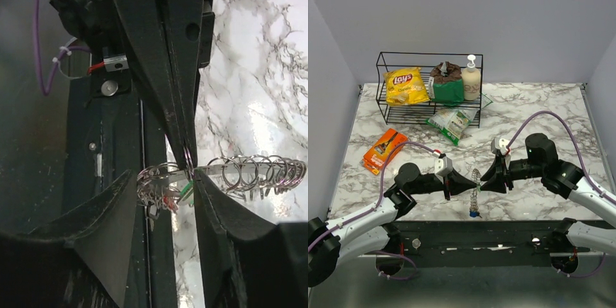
**Question:** In the direction the fingers point, how far is the green key at <187, 193> ahead of the jaws (inches)? Leave out the unit.
**Answer:** 0.5

**Question:** how much to nudge the hand left or right for the green key at <187, 193>
Measure in inches.
**Answer:** right by 0.6

